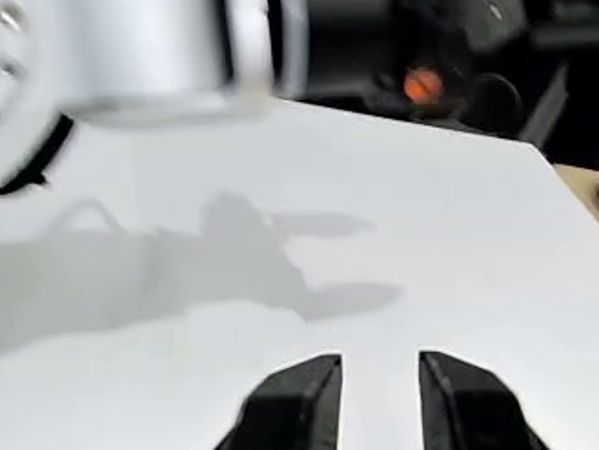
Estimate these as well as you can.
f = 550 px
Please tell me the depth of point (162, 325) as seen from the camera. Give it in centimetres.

about 31.2 centimetres

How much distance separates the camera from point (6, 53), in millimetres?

about 173 millimetres

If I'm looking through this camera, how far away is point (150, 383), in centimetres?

about 28.1 centimetres

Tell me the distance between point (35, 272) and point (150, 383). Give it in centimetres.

about 9.3 centimetres

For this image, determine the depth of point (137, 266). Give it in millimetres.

about 344 millimetres

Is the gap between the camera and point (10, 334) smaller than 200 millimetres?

no

